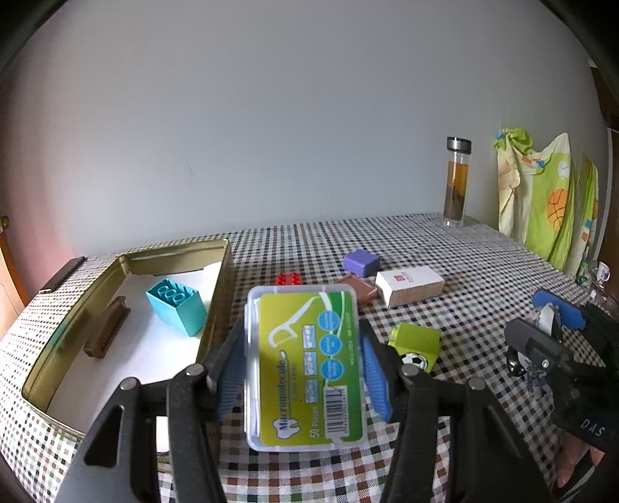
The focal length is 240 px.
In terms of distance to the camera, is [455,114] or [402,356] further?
[455,114]

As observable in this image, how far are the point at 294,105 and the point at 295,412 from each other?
1.621 feet

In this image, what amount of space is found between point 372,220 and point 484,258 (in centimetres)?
26.1

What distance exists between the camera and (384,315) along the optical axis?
9.40 inches

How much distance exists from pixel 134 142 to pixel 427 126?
2.232 ft

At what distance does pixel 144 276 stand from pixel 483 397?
16.26 inches

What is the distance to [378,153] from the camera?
46.9 centimetres

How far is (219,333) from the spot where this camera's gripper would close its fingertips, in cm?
9.9

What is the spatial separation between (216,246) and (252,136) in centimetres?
25.3

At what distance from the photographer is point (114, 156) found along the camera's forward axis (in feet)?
1.204

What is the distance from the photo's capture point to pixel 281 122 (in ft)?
1.351

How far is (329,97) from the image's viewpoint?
0.399 metres

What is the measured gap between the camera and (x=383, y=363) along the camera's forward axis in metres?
0.081

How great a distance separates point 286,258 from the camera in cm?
36.6

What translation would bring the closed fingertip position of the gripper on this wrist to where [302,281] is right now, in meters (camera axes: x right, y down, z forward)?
(0.000, -0.012, 0.177)

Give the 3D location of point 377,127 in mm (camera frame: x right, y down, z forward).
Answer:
(165, -301, 441)

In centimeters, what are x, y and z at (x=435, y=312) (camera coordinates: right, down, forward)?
(15.1, 5.5, 23.5)

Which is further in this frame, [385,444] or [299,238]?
[299,238]

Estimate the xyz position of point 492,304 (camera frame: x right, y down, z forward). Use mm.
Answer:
(245, 53, 229)

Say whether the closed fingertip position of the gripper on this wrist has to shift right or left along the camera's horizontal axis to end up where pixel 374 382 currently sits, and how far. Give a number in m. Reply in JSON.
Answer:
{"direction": "right", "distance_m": 0.029}

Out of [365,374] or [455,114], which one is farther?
[455,114]

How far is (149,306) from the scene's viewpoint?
0.840 ft

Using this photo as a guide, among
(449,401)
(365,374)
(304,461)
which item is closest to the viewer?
(449,401)

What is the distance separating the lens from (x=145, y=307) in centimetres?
25.3

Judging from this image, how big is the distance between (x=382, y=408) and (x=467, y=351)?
173mm

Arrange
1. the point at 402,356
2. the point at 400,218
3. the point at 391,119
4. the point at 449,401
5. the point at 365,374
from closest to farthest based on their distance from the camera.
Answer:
the point at 449,401, the point at 365,374, the point at 402,356, the point at 391,119, the point at 400,218

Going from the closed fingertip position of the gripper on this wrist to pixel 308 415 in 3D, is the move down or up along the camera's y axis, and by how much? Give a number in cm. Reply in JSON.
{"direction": "down", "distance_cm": 2.6}
